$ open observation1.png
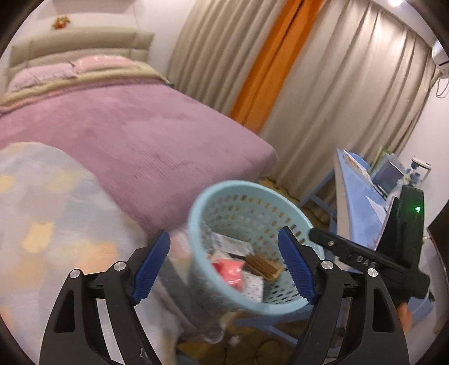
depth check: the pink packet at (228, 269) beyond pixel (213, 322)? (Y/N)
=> N.
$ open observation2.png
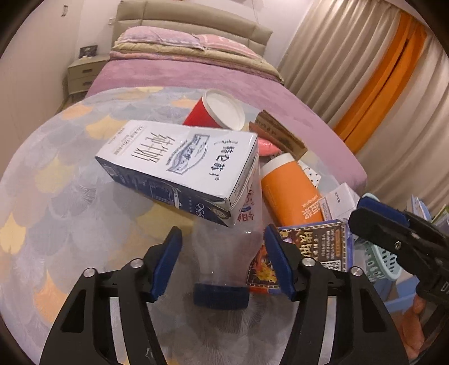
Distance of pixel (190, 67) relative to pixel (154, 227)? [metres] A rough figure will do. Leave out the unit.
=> 1.21
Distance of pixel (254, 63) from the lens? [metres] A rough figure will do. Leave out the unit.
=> 1.35
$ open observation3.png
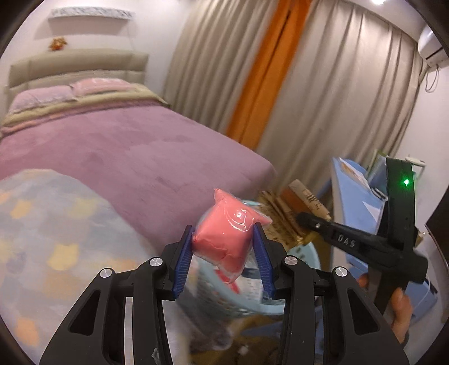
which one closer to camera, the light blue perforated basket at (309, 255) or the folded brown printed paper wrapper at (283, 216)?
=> folded brown printed paper wrapper
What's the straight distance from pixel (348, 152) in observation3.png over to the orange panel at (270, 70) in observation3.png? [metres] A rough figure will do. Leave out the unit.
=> 1.09
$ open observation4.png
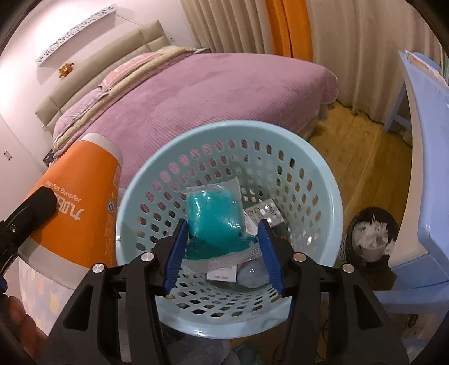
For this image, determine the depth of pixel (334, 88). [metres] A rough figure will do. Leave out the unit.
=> 0.75
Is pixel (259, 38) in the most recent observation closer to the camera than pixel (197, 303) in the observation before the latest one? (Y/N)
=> N.
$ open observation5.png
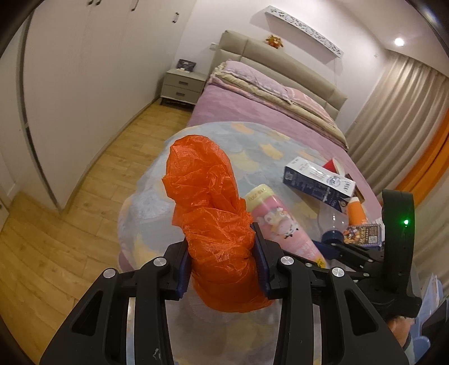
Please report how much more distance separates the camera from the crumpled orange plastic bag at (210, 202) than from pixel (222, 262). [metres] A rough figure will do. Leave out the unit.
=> 0.02
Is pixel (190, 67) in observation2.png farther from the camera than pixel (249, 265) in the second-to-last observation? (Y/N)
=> Y.
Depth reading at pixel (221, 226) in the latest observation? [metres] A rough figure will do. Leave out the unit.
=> 0.10
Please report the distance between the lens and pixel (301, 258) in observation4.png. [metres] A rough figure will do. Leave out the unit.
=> 0.07
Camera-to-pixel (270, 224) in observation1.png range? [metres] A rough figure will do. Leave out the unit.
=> 0.40
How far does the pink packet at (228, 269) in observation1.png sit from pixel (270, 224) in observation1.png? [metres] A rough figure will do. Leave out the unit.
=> 0.17
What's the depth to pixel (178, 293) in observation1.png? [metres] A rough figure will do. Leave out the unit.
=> 0.35
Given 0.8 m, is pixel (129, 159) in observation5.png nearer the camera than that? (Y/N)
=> N.
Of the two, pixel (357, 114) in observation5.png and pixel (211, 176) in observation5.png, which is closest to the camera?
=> pixel (211, 176) in observation5.png
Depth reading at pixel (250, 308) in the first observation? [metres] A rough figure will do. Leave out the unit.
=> 0.16
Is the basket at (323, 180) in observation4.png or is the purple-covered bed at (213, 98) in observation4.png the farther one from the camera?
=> purple-covered bed
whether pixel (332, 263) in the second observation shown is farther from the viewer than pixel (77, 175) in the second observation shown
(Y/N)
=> N.
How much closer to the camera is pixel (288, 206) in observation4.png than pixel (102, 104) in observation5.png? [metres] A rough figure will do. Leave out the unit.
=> 0.53
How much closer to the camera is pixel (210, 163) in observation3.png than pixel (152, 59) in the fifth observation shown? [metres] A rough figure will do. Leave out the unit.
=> 0.32
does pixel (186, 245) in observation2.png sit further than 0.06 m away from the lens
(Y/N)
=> Y.
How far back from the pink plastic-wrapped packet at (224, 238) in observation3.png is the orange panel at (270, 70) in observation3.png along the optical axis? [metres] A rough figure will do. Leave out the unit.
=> 1.29
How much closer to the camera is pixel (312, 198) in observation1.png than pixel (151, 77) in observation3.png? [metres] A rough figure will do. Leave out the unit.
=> 0.35
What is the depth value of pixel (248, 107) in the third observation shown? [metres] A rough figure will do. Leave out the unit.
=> 1.64
